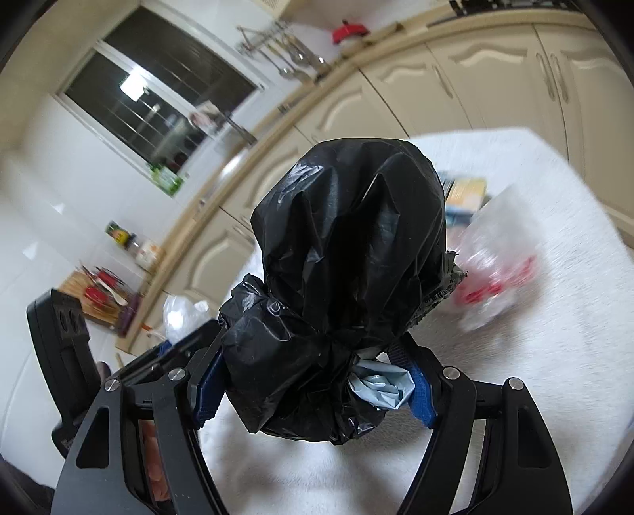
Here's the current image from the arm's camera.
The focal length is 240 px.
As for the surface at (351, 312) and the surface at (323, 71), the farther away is the surface at (323, 71).
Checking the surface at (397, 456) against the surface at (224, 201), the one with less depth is the surface at (397, 456).
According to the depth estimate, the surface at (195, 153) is 122 centimetres from the camera.
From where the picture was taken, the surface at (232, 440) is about 22 centimetres away.
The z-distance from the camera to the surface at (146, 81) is 96 centimetres.
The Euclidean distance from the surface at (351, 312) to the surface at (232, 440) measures 26 centimetres.
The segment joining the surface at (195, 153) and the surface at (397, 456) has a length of 152 centimetres.
